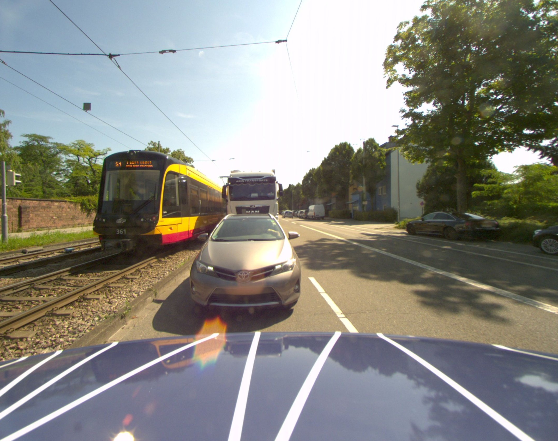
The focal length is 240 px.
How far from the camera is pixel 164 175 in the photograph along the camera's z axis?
23.6 ft

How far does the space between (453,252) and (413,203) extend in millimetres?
26727

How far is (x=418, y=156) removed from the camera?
55.2 feet

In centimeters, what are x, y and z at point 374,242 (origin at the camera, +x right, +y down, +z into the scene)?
(463, 104, 1224)

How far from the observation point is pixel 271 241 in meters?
5.24

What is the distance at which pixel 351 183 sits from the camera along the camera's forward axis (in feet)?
135

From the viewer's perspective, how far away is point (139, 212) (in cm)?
592

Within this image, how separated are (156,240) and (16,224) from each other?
44.9 ft

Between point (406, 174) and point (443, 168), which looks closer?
point (443, 168)

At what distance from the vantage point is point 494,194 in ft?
58.3

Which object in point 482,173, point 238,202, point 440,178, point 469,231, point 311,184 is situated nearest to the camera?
point 238,202

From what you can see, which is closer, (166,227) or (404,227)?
(166,227)

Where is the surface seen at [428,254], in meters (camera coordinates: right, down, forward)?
(5.24, 1.19, 9.01)

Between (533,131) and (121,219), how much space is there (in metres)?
19.2

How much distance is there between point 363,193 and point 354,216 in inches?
290

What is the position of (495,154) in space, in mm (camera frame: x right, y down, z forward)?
(12007, -3717, 14429)

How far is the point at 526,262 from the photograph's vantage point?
8.26 meters

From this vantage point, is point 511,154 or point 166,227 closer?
point 166,227

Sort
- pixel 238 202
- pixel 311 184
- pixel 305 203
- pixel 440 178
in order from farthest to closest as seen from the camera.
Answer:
pixel 305 203 > pixel 311 184 > pixel 440 178 > pixel 238 202

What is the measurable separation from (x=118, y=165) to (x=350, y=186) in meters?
45.4

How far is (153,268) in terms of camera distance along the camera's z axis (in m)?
6.83

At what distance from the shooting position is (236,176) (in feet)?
36.5

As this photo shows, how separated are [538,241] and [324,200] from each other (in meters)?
50.9
